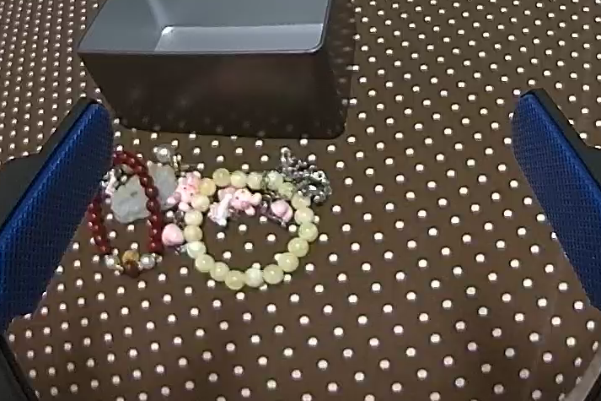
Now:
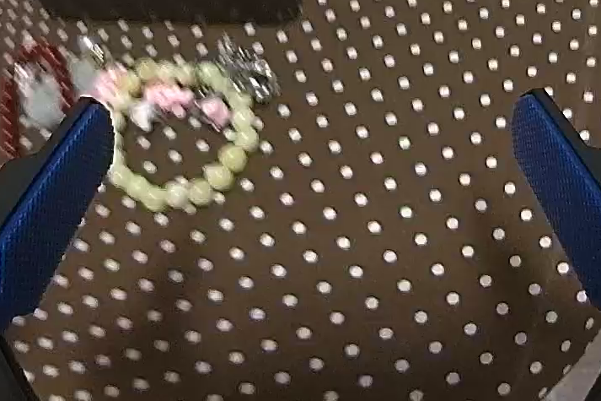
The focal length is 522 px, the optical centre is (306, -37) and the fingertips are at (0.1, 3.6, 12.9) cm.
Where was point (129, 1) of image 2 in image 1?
[195, 115]
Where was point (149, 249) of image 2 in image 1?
[232, 319]
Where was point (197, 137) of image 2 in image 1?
[267, 231]
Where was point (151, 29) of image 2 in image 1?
[219, 142]
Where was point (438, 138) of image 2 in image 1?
[459, 227]
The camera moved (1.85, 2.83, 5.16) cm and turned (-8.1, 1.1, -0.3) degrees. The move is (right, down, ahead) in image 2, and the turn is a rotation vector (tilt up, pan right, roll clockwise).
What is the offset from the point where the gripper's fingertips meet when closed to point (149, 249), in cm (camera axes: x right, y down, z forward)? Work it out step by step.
In image 1: (232, 319)
Lens distortion: too large to triangulate
Depth by eye ≈ 16.5 cm
Right of the camera ≈ -5.8 cm
Down from the camera ≈ 10.5 cm
Offset = (right, down, depth) - fingertips = (-5.8, 10.5, 16.5) - (0.1, 3.6, 12.9) = (-5.9, 6.9, 3.6) cm
Between the fingers? no
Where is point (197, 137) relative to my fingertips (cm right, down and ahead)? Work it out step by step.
In image 1: (267, 231)
Lens distortion: significant, but it mostly cancels in the depth
Corrected for the turn = (267, 231) rotated by (8.1, -1.1, 0.3) degrees = (258, 144)
Shift in x = 258 - 197 = 61 px
Pixels from centre = 258 - 306 = -48 px
Depth = (focal length × move right - pixels from centre × move ahead) / shift = (522 × 1.85 - (-48) × 5.16) / 61 = (965.7 - (-247.68)) / 61 = 1213.38 / 61 = 19.9 cm
Right of the camera ≈ -4.4 cm
Down from the camera ≈ 7.0 cm
Offset = (right, down, depth) - fingertips = (-4.4, 7.0, 19.9) - (0.1, 3.6, 12.9) = (-4.5, 3.4, 7.0) cm
Between the fingers? no
